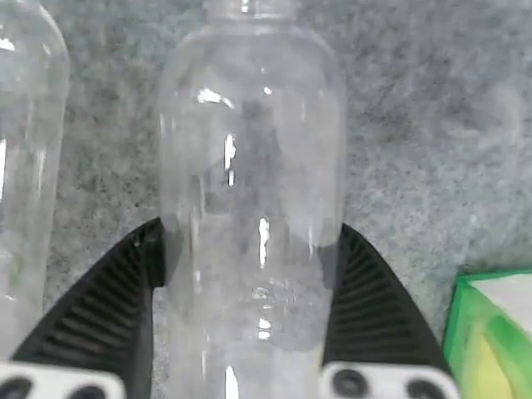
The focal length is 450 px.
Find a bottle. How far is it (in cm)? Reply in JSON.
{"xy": [252, 107], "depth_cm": 12.7}
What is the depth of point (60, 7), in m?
0.124
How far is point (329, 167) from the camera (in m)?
0.144
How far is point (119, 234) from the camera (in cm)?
14.8
